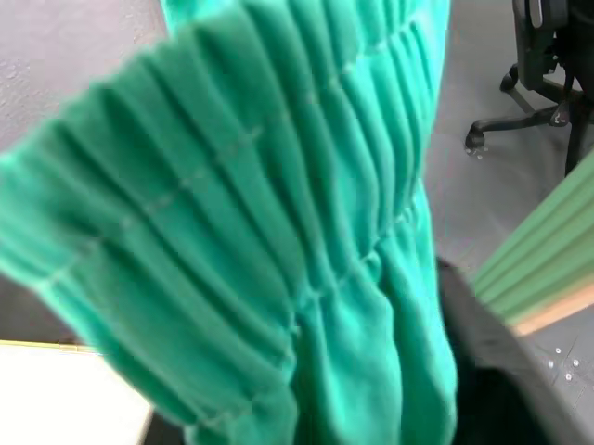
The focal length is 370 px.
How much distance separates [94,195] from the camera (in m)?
0.065

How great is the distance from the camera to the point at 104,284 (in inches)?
2.65

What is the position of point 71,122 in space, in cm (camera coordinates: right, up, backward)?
(-3.8, 1.7, -6.2)

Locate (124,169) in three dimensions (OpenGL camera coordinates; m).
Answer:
(-0.031, 0.010, -0.066)

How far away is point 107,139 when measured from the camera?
0.063m

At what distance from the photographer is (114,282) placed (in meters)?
0.068

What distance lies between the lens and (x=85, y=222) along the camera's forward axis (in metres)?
0.066

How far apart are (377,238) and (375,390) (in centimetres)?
2.7

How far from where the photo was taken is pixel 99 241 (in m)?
0.067

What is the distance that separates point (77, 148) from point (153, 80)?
0.058ft

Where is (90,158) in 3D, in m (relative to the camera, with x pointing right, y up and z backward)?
(-0.036, 0.011, -0.064)

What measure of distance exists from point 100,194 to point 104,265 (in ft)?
0.044

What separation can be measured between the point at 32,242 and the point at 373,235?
6.0 centimetres

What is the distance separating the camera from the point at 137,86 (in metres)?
0.063

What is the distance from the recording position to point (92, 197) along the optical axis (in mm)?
65

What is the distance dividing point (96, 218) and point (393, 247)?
0.055m

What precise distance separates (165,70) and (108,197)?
0.025 m

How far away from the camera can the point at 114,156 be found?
64 millimetres
